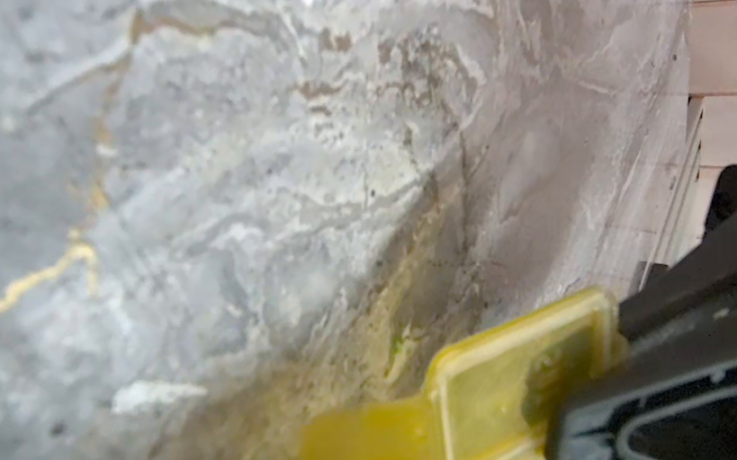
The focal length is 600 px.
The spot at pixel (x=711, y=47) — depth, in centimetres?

around 52.0 cm

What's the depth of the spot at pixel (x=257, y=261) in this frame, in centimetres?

around 8.4 cm

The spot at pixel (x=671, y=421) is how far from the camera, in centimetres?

around 12.2 cm

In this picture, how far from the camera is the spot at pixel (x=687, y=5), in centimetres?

around 40.6 cm

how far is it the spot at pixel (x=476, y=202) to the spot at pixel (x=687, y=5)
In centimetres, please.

around 35.3 cm

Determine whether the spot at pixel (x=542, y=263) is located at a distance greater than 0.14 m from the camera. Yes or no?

yes

